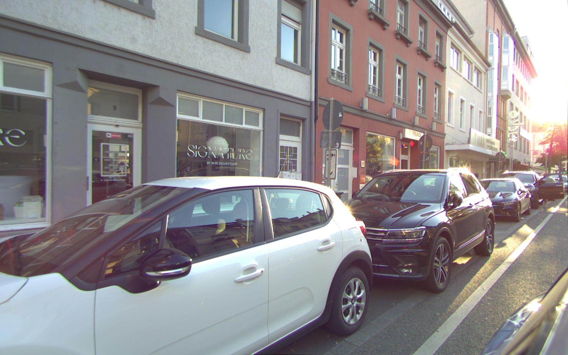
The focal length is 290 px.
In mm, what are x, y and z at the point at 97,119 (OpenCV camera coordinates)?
(-3460, -993, 5558)

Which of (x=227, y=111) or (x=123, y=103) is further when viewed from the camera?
(x=227, y=111)

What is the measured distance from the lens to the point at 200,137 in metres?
12.3

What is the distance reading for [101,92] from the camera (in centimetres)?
568

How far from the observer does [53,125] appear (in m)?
4.74

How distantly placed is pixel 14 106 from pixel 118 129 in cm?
410

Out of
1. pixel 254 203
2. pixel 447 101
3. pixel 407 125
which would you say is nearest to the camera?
pixel 254 203

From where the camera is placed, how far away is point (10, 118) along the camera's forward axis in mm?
8236

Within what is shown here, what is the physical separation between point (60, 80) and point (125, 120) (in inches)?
52.1

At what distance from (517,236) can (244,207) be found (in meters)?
7.29

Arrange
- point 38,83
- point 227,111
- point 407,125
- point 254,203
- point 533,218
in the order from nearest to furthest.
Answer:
point 254,203, point 38,83, point 227,111, point 533,218, point 407,125

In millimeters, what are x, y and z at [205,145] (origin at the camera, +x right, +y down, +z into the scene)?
(-1681, -626, 6613)

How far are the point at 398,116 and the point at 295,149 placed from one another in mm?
6197

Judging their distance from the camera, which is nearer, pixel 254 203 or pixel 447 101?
pixel 254 203

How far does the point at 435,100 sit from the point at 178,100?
1466 cm

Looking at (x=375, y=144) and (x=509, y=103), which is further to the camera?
(x=509, y=103)

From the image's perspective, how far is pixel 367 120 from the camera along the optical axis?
36.5 feet

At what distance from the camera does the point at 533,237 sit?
710 cm

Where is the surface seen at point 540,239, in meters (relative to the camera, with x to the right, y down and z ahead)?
(6.14, 1.48, 6.95)

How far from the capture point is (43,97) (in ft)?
15.3

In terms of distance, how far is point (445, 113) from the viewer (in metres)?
17.0

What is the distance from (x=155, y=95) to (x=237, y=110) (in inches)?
89.5

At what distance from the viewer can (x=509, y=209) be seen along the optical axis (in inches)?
386
